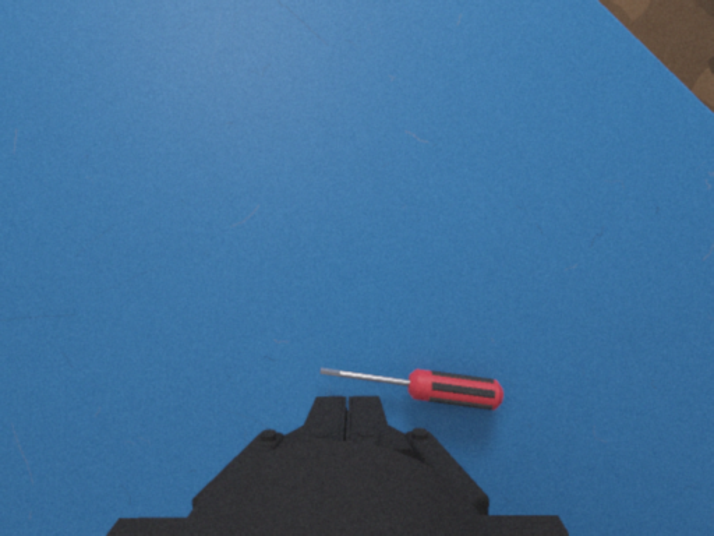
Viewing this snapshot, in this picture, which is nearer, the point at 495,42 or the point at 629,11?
the point at 495,42

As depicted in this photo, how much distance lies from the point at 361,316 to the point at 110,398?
14.1 centimetres

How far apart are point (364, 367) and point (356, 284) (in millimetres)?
44

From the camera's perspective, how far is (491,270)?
0.226 metres

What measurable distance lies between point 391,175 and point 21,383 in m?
0.224

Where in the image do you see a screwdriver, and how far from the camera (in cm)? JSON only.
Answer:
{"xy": [439, 387], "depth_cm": 21.9}

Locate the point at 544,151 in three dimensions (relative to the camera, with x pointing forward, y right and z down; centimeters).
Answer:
(21.8, 9.0, -5.6)

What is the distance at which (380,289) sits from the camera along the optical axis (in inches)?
9.02

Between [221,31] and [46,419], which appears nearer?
[221,31]

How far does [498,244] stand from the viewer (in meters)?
0.224

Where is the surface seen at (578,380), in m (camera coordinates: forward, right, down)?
(0.231, 0.113, 0.057)

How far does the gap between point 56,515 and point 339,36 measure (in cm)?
29.5

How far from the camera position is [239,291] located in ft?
0.761

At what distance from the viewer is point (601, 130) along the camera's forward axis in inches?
8.49

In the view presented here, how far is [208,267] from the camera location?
231 millimetres

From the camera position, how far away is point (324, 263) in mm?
228

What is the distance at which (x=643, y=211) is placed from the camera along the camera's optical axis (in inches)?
8.65

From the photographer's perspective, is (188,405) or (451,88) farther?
(188,405)
